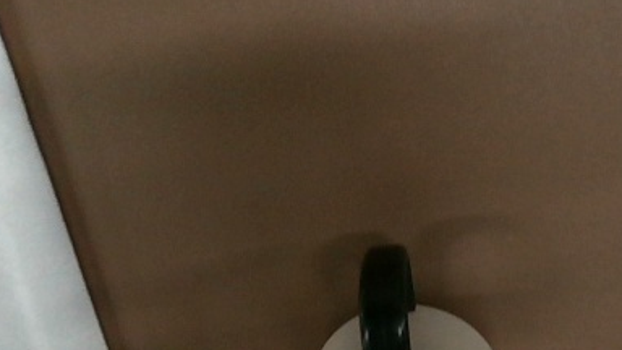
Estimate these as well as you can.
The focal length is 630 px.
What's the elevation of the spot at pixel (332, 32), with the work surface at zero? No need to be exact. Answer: Its height is 0 millimetres.
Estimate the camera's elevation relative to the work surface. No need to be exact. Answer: The camera is at 254 millimetres.
